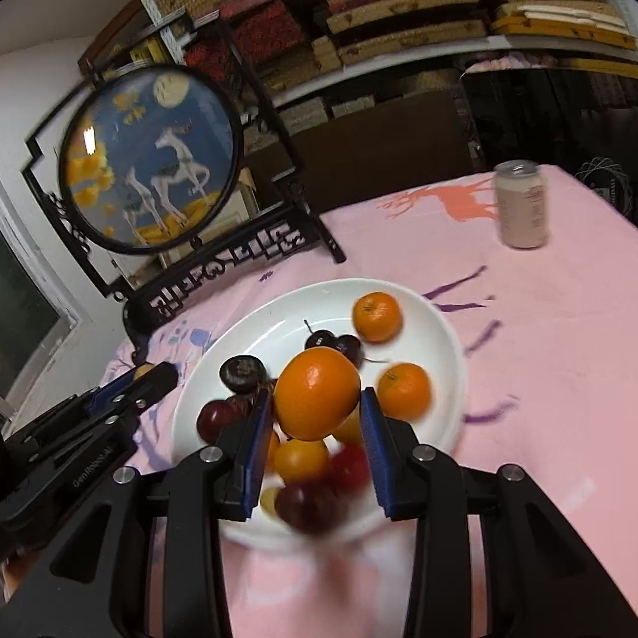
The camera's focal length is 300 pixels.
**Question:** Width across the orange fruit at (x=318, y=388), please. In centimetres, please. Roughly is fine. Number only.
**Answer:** 4

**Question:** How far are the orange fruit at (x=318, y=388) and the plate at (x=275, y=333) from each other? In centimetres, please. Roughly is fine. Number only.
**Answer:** 22

